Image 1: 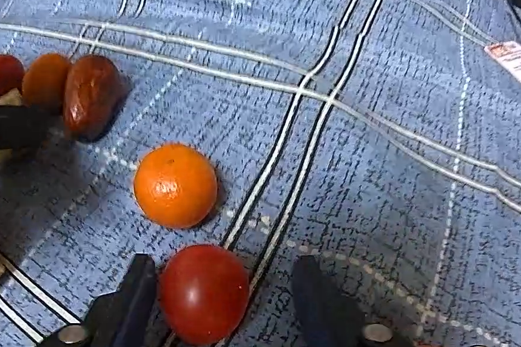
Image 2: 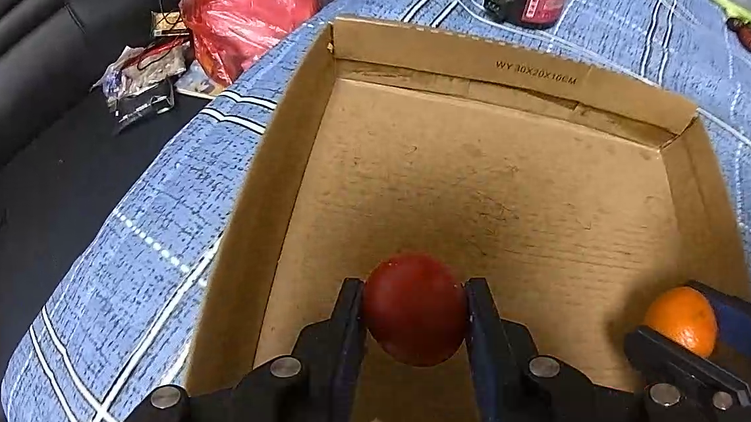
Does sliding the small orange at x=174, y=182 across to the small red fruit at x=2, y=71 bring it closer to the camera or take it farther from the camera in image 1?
farther
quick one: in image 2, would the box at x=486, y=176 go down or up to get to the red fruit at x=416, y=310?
down
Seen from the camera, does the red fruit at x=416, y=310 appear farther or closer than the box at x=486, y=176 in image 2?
closer
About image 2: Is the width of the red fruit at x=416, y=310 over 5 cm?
no
